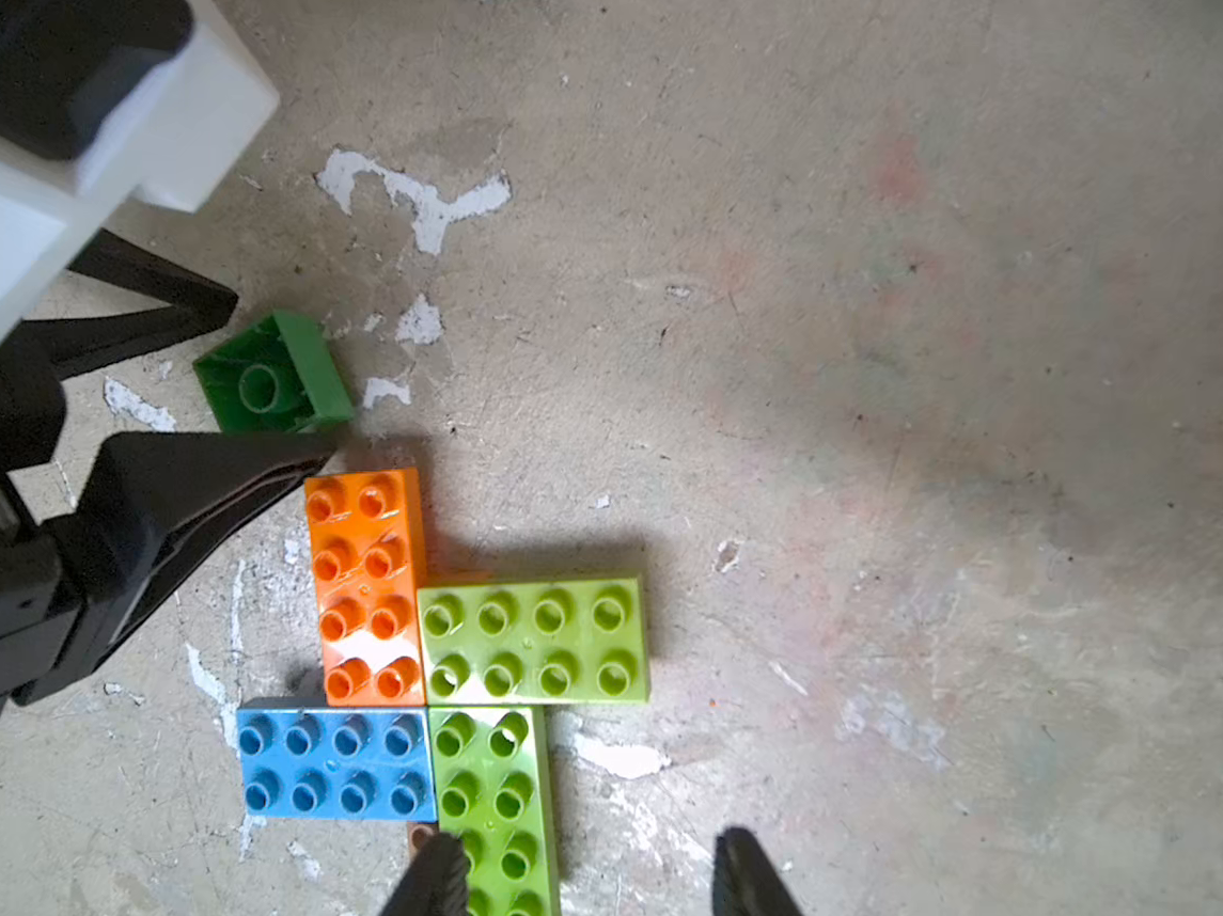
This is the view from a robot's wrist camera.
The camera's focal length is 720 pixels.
- Is the strip of image to the left of the blue brick @ 335,760 wider than the strip to its right?
Options: yes | no
- no
- To drop the orange brick @ 366,589 out of the shot soonest, which way should the camera pan, right or left?
Options: right | left
- right
- Suppose the arm on whichever side of the frame is closer handles the blue brick @ 335,760. Is that the right-side arm?
Options: yes | no
- no
